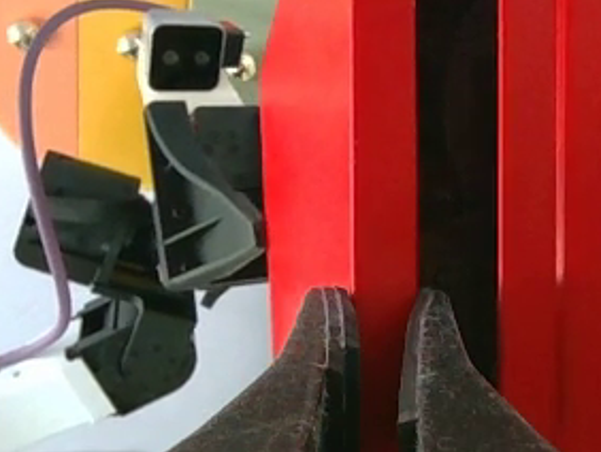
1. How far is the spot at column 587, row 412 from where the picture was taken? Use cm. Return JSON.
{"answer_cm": 13.8}
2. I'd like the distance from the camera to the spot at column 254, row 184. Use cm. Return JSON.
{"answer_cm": 48.0}
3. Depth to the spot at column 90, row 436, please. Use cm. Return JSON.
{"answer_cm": 92.7}
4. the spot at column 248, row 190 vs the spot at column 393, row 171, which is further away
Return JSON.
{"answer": "spot at column 248, row 190"}
